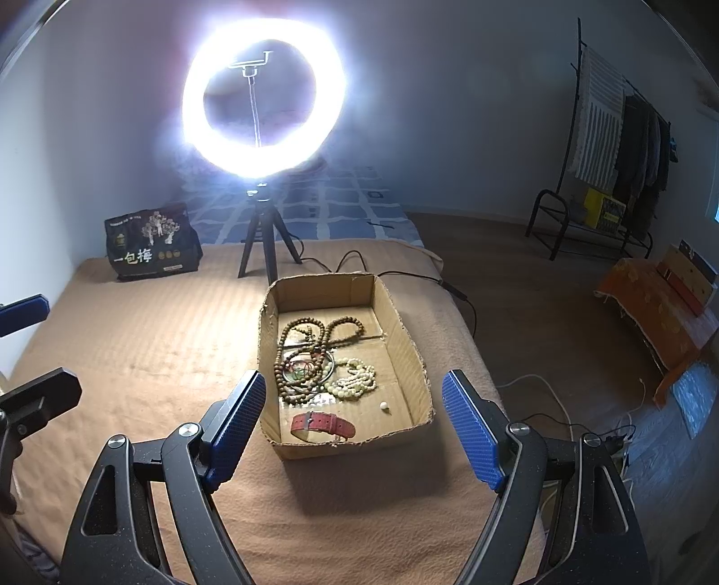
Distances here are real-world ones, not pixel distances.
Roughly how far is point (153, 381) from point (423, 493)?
0.38 m

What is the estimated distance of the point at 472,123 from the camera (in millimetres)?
1328

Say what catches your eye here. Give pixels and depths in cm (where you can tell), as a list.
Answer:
- orange bench (652, 305)
- small tripod (268, 246): 44.6 cm
- clothes rack (607, 158)
- black printed bag (153, 247): 47.8 cm
- shallow cardboard box (404, 342): 33.8 cm
- cream bead strand (354, 380)

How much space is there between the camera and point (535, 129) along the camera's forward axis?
4.201 feet

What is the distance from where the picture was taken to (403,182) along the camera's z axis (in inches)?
63.36

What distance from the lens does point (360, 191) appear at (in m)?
1.04

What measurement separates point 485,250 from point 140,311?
1511 mm

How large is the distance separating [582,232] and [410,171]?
1.57 m

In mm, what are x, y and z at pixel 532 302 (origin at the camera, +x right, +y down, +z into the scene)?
(788, 12, 1037)

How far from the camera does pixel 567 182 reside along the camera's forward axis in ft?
4.09

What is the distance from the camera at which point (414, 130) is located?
1.39 m

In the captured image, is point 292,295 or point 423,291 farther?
point 423,291

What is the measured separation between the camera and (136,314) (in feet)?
1.35

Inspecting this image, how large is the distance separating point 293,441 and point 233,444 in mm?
228

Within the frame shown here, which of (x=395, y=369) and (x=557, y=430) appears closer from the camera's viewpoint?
(x=395, y=369)

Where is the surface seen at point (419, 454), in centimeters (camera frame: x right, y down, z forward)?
(7.4, 17.4, 26.9)

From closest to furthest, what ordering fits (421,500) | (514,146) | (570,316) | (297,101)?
(421,500) → (297,101) → (570,316) → (514,146)

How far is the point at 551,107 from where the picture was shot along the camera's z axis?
3.767ft
